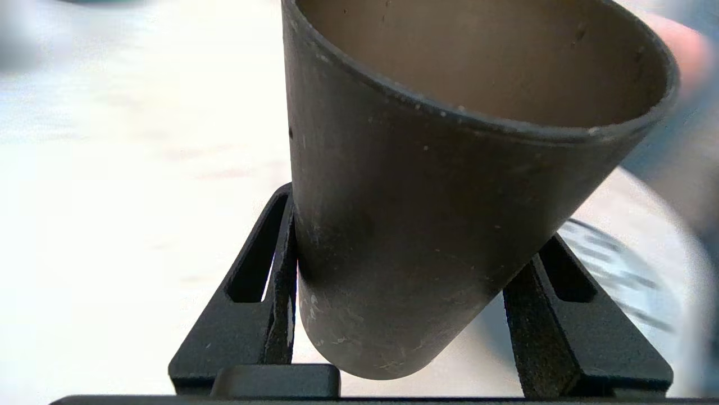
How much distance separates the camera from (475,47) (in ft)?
0.445

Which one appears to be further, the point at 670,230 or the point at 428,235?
the point at 670,230

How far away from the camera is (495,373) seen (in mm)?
255

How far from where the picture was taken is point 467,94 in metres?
0.143

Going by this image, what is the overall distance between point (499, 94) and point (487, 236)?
7.6 centimetres

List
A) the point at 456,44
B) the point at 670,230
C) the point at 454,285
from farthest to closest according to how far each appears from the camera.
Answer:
the point at 670,230 → the point at 456,44 → the point at 454,285

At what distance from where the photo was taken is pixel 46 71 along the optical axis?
43.0 cm

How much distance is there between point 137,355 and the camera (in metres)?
0.227

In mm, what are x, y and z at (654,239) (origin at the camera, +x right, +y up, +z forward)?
(314, -35, 386)

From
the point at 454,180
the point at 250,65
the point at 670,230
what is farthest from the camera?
the point at 250,65

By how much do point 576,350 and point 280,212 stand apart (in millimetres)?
107

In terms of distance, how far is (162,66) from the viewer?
1.560 feet

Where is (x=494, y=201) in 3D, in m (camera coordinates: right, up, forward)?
(0.027, 0.001, 0.073)

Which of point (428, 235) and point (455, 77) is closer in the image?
point (428, 235)

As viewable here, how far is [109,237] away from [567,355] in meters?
0.315

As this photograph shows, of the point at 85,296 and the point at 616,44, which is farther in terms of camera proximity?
the point at 85,296

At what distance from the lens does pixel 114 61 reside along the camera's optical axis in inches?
18.41

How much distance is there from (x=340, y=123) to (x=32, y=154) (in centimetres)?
39.6

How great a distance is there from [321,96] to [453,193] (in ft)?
0.109

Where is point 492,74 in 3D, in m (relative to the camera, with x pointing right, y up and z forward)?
(0.050, 0.049, 0.136)

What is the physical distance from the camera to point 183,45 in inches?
20.64

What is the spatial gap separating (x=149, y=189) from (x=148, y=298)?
0.113 m

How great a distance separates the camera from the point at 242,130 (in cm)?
40.3
